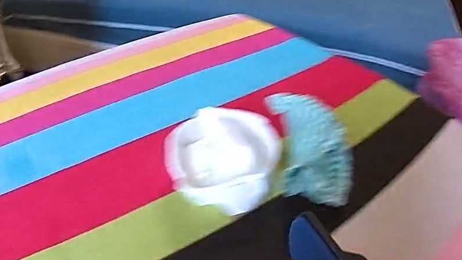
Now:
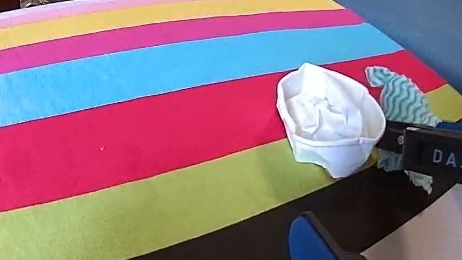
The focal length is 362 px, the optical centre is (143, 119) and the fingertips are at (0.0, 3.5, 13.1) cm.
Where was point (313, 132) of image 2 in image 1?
[205, 177]
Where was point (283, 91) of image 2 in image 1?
[178, 142]
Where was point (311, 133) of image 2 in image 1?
[203, 179]
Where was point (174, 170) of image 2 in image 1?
[81, 234]
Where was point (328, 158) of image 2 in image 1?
[217, 201]
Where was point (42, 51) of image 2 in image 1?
out of view
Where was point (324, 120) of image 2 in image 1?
[216, 163]
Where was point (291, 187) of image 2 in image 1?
[190, 232]
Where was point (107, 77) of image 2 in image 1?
[34, 155]
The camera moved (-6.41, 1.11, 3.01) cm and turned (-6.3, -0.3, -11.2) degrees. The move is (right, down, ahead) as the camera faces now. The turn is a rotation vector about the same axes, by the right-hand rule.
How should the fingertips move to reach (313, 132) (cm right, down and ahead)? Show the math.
Match in image 1: (205, 177)
Lens distortion: too large to triangulate
Depth ≈ 18.7 cm
Right of the camera ≈ 9.6 cm
Down from the camera ≈ 0.7 cm
From the fingertips = (right, down, depth) - fingertips = (9.6, 0.7, 18.7) - (0.0, 3.5, 13.1) = (9.6, -2.8, 5.6) cm
Between the fingers? no
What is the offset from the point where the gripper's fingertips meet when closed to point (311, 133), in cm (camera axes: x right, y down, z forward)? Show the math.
Match in image 1: (203, 179)
Lens distortion: too large to triangulate
Depth ≈ 18.7 cm
Right of the camera ≈ 9.5 cm
Down from the camera ≈ 0.8 cm
From the fingertips = (right, down, depth) - fingertips = (9.5, 0.8, 18.7) - (0.0, 3.5, 13.1) = (9.5, -2.7, 5.6) cm
Between the fingers? no
